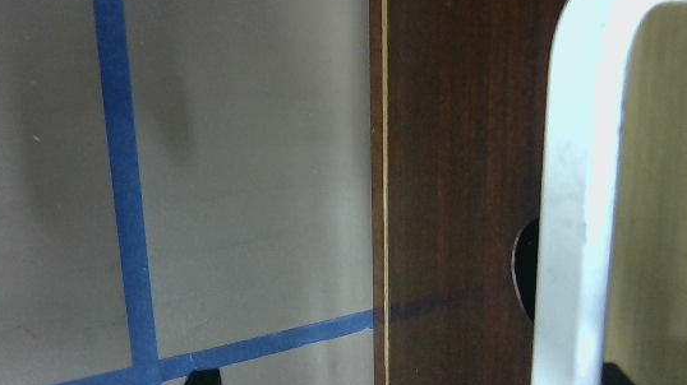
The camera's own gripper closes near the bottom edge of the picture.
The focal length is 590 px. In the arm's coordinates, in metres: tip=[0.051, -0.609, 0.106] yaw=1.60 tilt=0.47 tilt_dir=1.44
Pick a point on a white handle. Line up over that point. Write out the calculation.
White handle: pixel (580, 217)
Spot straight below the gripper: (270, 260)
Error right in the picture ≈ 0.012 m
Error up in the picture ≈ 0.055 m
Picture right, in the arm's axes = (cos(yaw), sin(yaw)) = (cos(1.60), sin(1.60)) = (-0.029, 1.000)
Picture up, in the arm's axes = (-sin(yaw), cos(yaw)) = (-1.000, -0.029)
Move = error right · picture right + error up · picture up = 0.012 · (-0.029, 1.000) + 0.055 · (-1.000, -0.029) = (-0.055, 0.010) m
Target = tip + move = (0.051, -0.609) + (-0.055, 0.010) = (-0.004, -0.599) m
Length of the move = √((-0.055)² + 0.010²) = 0.056 m
Lined up before the move (within 0.02 m)? 0.056 ≥ 0.02, so no
